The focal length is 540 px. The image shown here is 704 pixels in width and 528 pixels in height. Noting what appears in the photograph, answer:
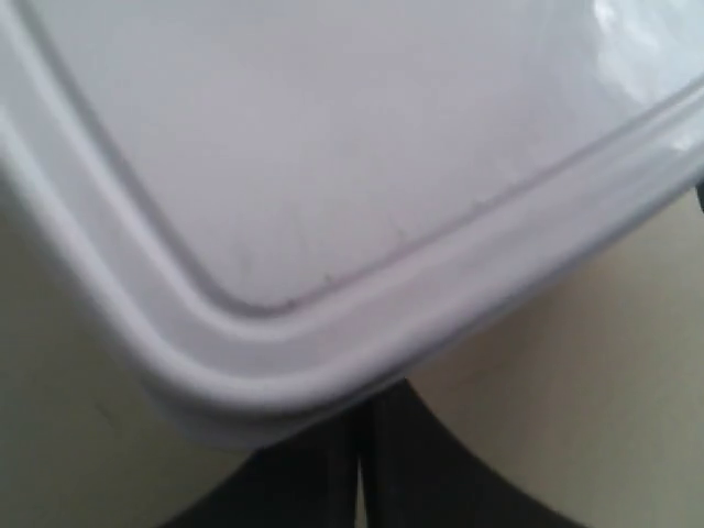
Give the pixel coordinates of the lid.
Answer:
[329,142]

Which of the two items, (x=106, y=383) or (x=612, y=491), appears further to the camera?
(x=612, y=491)

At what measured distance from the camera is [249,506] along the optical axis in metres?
0.06

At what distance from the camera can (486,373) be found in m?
0.15

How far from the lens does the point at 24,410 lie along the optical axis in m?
0.12

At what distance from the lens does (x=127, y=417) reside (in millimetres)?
125

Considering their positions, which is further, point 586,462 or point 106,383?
point 586,462

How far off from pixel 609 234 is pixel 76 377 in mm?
147

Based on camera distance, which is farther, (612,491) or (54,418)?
(612,491)

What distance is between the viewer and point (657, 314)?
0.549 ft

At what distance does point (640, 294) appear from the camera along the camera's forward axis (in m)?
0.17

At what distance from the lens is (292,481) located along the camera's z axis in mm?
68

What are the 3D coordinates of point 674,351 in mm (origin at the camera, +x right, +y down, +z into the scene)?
(99, 34, 166)

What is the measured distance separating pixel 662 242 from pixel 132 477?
164mm

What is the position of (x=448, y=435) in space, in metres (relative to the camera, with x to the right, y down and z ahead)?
(0.015, 0.029, 0.080)

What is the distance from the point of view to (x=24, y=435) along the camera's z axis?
0.12 m

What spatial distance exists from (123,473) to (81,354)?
0.03 metres

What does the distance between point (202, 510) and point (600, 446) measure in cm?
13.1
